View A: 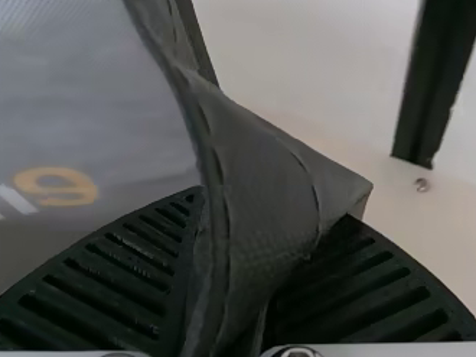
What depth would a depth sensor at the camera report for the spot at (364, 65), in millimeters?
440 millimeters

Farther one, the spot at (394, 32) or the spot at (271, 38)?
The spot at (271, 38)

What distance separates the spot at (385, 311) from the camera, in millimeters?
83 millimeters

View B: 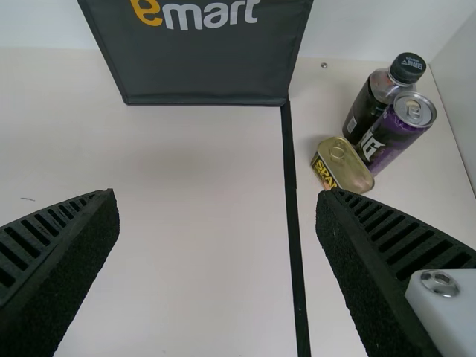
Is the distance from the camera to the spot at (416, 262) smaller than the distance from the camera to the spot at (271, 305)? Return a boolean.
True

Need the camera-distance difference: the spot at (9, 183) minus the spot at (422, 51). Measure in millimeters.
-132 millimeters

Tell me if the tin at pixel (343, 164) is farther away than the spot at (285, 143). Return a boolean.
False

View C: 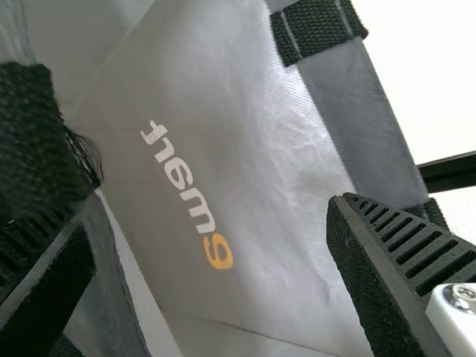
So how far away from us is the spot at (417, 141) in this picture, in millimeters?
442 millimeters

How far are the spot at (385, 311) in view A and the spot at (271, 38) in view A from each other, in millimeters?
405 millimeters

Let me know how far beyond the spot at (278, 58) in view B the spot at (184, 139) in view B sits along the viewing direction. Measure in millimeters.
66 millimeters

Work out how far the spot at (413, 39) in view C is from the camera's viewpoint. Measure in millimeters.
412 millimeters

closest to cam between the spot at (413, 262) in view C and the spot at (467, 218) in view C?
The spot at (413, 262) in view C

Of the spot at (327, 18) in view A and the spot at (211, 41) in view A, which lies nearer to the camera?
The spot at (327, 18) in view A

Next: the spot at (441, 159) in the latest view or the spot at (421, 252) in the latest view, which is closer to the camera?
The spot at (421, 252) in the latest view

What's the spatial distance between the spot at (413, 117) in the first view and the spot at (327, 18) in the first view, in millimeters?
114 millimeters

